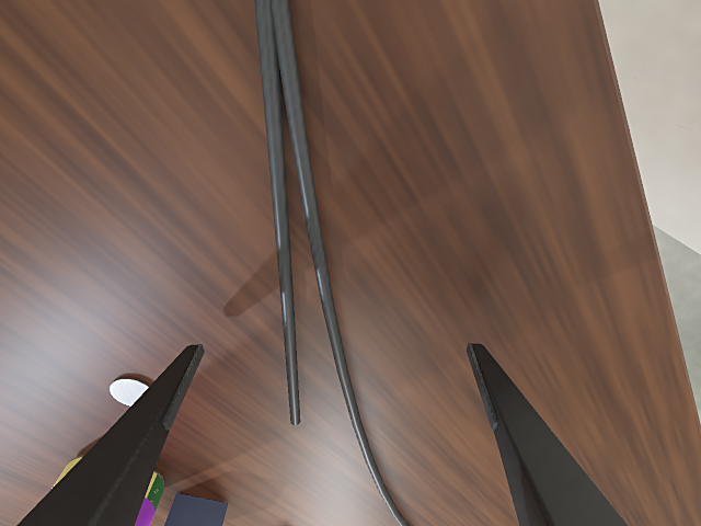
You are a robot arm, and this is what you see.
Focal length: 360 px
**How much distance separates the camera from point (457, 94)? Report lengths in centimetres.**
10.2 centimetres

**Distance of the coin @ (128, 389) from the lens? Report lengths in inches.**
6.5 inches

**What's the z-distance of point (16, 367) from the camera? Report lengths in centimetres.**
16.1 centimetres

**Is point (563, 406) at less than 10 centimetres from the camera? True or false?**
false

